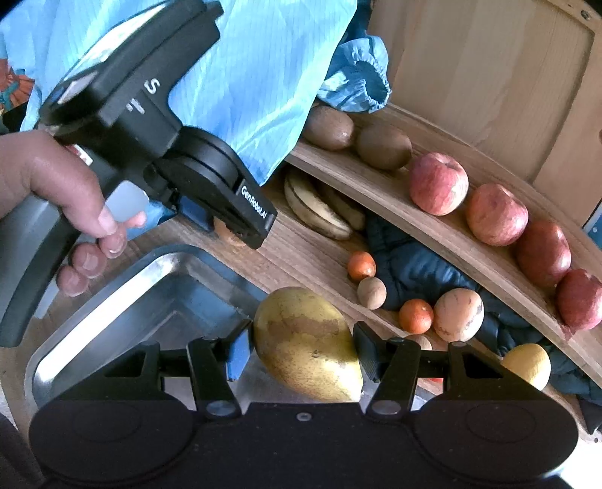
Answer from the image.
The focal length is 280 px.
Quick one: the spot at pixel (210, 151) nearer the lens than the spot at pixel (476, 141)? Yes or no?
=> Yes
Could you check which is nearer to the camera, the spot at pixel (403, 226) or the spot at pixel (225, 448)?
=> The spot at pixel (225, 448)
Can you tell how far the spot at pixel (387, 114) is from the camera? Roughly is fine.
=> About 30 centimeters
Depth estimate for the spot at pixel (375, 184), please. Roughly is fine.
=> About 28 centimeters
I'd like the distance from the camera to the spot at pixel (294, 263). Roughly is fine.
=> About 27 centimeters
